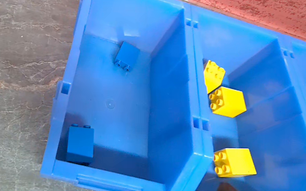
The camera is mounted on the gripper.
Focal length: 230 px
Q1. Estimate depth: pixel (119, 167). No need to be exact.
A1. 33 cm

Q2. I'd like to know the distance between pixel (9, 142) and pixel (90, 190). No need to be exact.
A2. 12 cm

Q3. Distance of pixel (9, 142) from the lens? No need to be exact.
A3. 28 cm

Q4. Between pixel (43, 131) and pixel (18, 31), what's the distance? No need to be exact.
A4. 16 cm

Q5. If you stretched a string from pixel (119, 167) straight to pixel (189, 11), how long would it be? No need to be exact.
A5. 22 cm

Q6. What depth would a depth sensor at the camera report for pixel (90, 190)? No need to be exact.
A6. 30 cm

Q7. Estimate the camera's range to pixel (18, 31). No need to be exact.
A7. 34 cm

